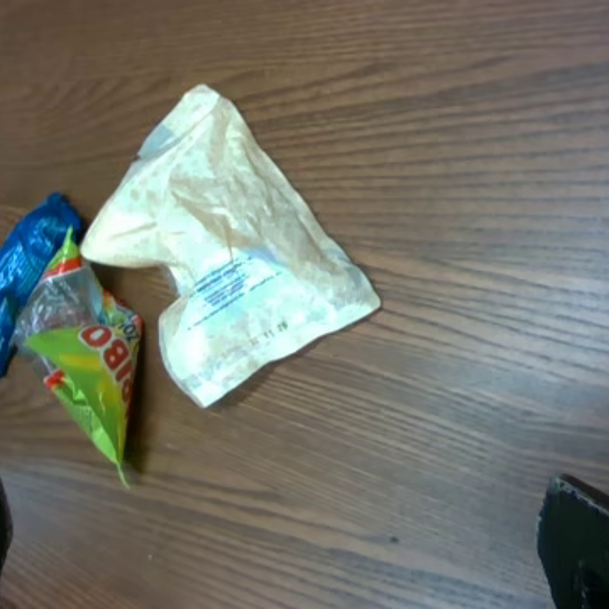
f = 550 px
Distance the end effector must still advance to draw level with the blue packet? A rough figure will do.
35 centimeters.

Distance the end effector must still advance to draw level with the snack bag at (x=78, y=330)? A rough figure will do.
27 centimeters.

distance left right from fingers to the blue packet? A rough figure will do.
22 centimeters left.

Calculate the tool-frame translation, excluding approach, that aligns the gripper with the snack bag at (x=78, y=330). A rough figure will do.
14 centimeters left and 11 centimeters down.

